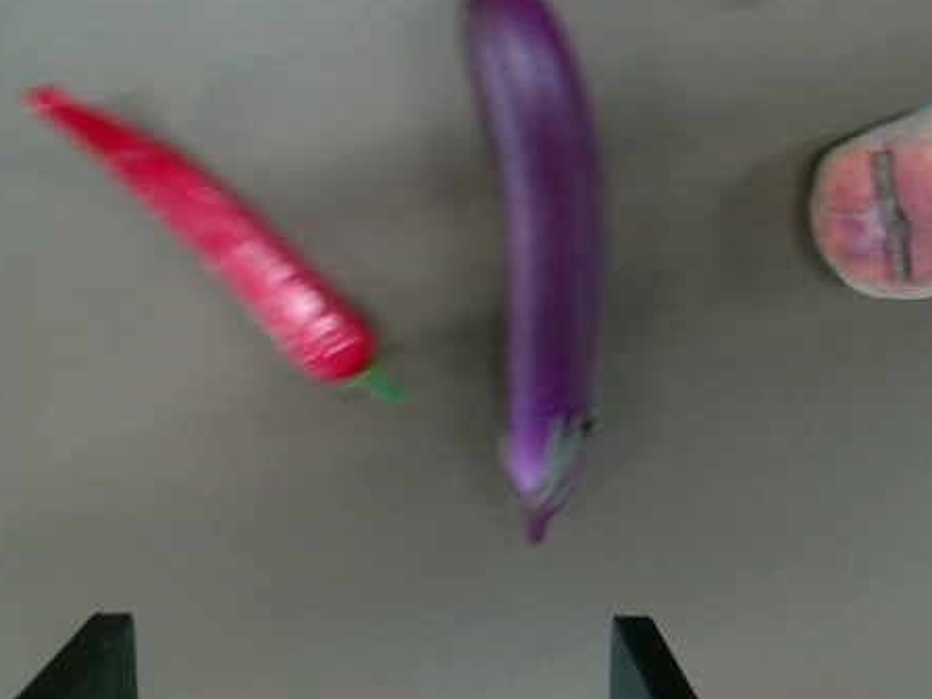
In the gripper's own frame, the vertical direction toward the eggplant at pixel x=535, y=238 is up.
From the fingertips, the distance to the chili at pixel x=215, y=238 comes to 20.2 centimeters.
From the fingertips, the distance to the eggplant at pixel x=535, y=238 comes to 18.7 centimeters.
